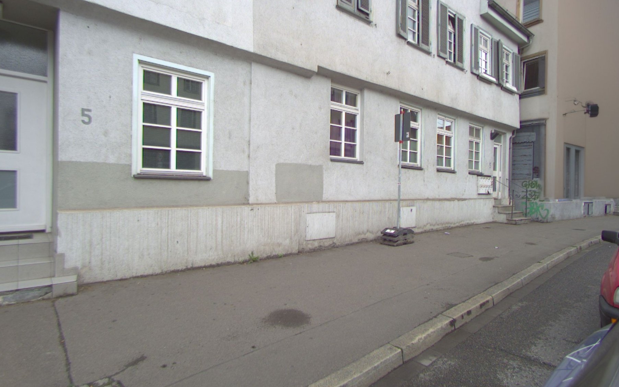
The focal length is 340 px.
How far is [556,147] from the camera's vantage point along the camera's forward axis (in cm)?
1345

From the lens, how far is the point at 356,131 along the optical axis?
8.13 meters

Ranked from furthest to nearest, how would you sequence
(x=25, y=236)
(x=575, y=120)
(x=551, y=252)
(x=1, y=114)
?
(x=575, y=120) → (x=551, y=252) → (x=1, y=114) → (x=25, y=236)

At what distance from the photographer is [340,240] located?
24.2 ft

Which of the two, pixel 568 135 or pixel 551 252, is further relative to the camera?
pixel 568 135

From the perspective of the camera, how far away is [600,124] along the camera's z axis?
14.9 meters

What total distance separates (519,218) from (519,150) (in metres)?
3.77

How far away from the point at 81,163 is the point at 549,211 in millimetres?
15295

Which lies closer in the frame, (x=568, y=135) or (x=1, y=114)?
(x=1, y=114)

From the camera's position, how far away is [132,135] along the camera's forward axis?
4776mm

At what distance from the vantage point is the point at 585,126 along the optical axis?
1455 cm

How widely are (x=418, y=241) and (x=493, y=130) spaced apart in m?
7.01

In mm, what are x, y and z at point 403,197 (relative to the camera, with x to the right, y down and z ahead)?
(2477, 87, 9091)

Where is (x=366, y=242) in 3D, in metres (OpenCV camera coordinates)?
(1.29, 1.07, 7.82)

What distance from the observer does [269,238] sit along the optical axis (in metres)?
6.14

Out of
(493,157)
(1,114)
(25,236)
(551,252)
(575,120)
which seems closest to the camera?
(25,236)

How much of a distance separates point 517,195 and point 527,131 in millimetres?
2554

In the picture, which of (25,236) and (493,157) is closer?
(25,236)

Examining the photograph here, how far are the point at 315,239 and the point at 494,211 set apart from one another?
8.86 meters

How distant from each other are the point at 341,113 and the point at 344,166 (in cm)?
121

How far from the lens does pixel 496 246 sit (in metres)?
7.78

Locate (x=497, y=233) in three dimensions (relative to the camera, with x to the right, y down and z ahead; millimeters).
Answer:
(5282, 1081, 9738)

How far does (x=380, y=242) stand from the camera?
7851 millimetres
